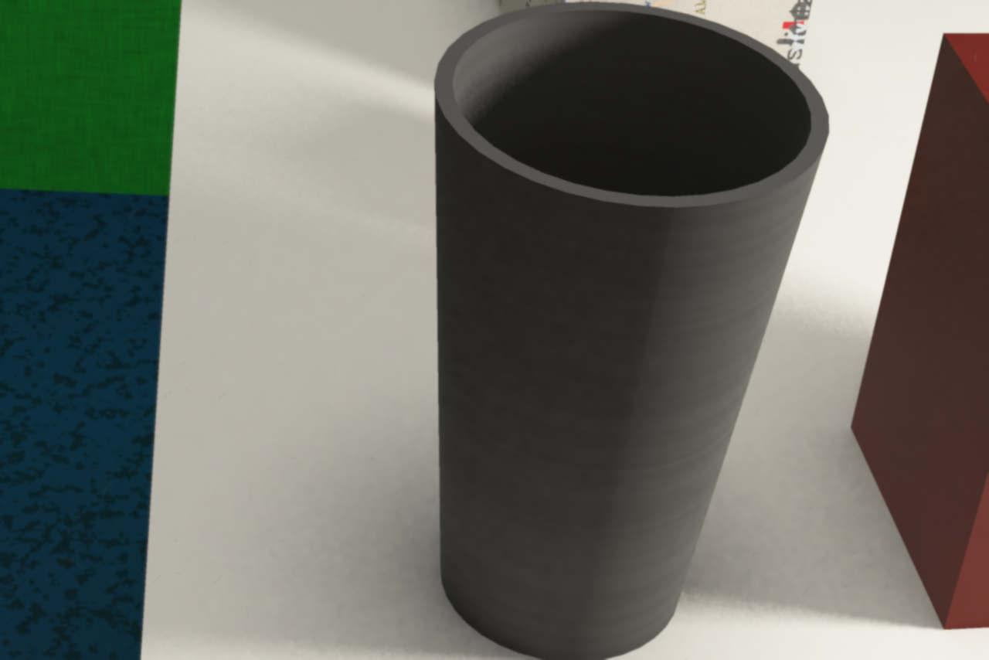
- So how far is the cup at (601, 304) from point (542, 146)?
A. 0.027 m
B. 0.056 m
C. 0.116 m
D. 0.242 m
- B
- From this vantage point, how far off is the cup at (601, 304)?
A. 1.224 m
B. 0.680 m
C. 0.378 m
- C
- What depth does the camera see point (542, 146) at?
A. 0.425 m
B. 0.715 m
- A
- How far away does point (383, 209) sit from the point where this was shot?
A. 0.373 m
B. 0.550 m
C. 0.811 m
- B
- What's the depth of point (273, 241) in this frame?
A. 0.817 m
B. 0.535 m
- B
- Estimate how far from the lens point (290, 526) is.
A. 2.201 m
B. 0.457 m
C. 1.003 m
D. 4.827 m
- B
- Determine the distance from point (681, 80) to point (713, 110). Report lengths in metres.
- 0.008 m
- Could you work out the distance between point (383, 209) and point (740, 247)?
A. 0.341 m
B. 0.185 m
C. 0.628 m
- B
